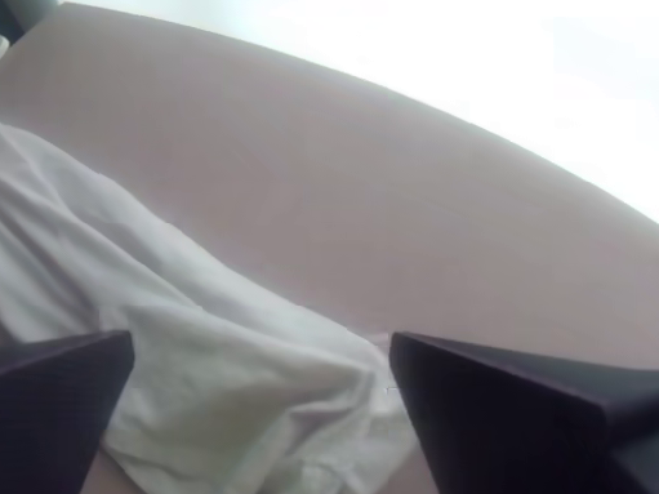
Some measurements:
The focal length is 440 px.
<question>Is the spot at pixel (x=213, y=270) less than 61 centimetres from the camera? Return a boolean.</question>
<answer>true</answer>
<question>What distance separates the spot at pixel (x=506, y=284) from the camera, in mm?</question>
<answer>308 millimetres</answer>
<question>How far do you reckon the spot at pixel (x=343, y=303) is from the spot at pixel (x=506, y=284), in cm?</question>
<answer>12.1 centimetres</answer>
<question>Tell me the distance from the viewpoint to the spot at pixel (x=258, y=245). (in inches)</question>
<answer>13.1 inches</answer>
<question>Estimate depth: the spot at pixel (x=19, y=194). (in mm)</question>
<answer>314 millimetres</answer>
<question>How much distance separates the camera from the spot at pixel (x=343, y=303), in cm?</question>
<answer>30.9 centimetres</answer>
